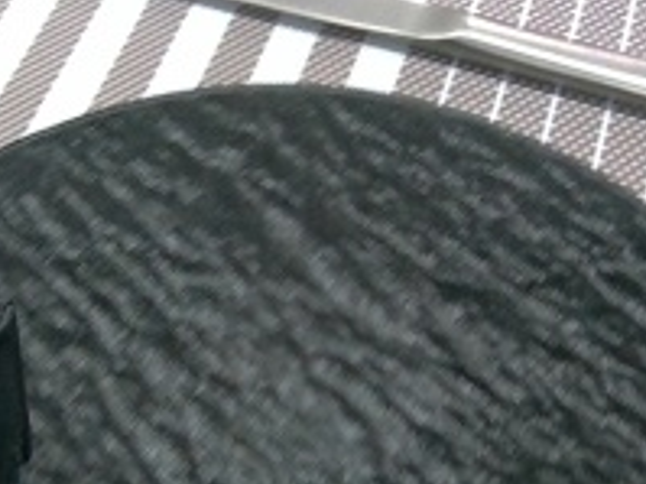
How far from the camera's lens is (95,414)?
12.7 cm

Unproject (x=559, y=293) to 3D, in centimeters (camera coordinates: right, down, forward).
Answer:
(4.4, 1.0, 13.3)

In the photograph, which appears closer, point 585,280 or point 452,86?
point 585,280

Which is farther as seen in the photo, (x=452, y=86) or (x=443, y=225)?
(x=452, y=86)

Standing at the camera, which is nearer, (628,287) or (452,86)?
(628,287)

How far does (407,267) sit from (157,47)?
8.9cm

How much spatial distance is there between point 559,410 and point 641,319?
22 millimetres

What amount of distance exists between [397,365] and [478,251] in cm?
2.7

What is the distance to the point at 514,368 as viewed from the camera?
0.130 metres

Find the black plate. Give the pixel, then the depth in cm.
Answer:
(352, 375), 13.1 cm

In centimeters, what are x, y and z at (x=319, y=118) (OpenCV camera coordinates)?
(-0.1, -2.4, 14.2)

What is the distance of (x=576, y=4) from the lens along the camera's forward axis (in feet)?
0.601

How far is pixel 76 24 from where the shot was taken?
0.182 m

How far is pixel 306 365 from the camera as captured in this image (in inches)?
5.20

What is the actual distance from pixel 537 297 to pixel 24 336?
3.78 inches

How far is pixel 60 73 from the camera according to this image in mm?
175

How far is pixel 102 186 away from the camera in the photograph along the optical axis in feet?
0.455

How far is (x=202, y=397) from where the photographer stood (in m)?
0.129
